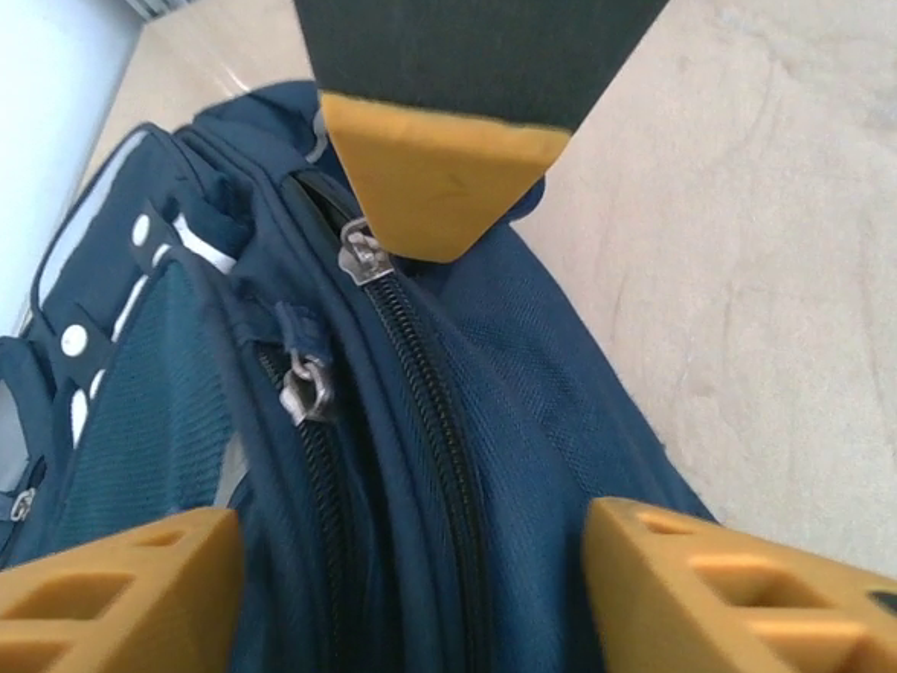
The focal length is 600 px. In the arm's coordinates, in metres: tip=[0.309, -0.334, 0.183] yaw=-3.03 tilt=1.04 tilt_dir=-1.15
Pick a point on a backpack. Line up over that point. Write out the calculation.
Backpack: at (411, 428)
Going straight down, the gripper lands at: (425, 533)
Offset right in the picture ≈ -0.002 m
Offset up in the picture ≈ 0.017 m
Picture right, in the arm's axes = (cos(yaw), sin(yaw)) = (cos(-3.03), sin(-3.03)) = (-0.994, -0.111)
Picture up, in the arm's axes = (-sin(yaw), cos(yaw)) = (0.111, -0.994)
Move = offset right * picture right + offset up * picture up = -0.002 * (-0.994, -0.111) + 0.017 * (0.111, -0.994) = (0.004, -0.017) m
Target = tip + move = (0.309, -0.334) + (0.004, -0.017) = (0.313, -0.351) m
Length of the move = sqrt(0.004^2 + (-0.017)^2) = 0.017 m
Lined up before moving (within 0.02 m)? 0.017 < 0.02, so yes
